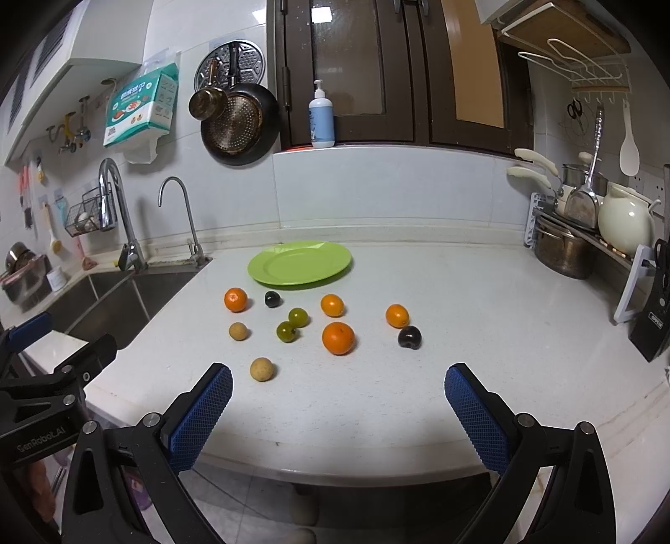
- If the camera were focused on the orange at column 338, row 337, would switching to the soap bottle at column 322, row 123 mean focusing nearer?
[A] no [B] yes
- A
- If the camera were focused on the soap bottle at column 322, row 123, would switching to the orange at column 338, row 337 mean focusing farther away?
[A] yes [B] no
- B
